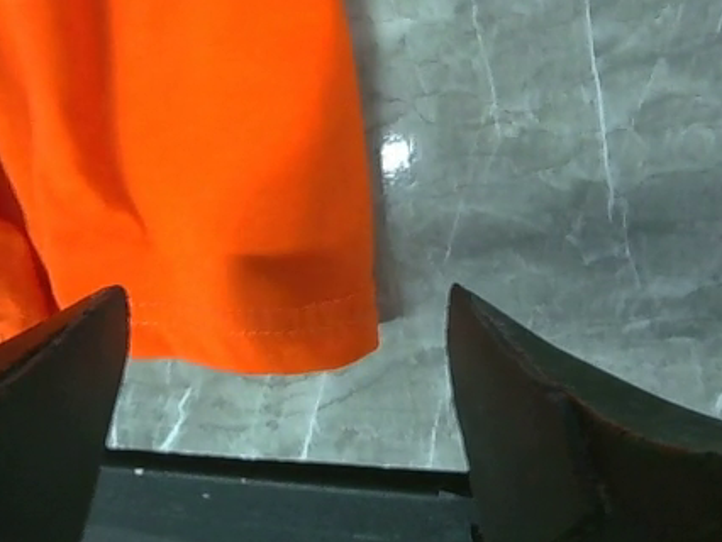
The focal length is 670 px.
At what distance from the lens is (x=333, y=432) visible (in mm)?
211

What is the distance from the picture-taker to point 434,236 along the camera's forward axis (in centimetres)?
17.5

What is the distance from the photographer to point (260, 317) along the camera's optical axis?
17.2cm

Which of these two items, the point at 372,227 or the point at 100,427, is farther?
the point at 372,227

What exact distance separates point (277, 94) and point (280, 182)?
0.021 meters

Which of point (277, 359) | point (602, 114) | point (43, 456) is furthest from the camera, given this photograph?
point (277, 359)

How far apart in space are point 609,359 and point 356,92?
0.094m

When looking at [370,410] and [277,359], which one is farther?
[370,410]

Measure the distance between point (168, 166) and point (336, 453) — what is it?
10.4 cm

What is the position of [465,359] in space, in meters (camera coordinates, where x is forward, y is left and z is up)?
(0.134, -0.020, -0.017)

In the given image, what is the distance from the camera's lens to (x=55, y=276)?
0.189 meters

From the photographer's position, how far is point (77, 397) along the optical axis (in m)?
0.115

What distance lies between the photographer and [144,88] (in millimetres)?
168

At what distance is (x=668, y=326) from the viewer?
169 mm

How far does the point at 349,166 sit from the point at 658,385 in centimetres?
9.6

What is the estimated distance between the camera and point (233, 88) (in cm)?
15.8

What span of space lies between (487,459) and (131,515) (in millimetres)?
181

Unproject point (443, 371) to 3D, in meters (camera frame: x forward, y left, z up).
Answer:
(0.192, -0.023, -0.028)

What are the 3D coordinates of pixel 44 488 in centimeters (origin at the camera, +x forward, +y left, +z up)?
(10.2, 4.9, -3.4)

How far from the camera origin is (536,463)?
9.4 cm

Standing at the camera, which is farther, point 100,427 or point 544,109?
point 544,109

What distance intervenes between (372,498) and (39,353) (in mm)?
140

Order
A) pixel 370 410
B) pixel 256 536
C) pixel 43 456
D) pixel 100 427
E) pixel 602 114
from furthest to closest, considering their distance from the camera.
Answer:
1. pixel 256 536
2. pixel 370 410
3. pixel 602 114
4. pixel 100 427
5. pixel 43 456
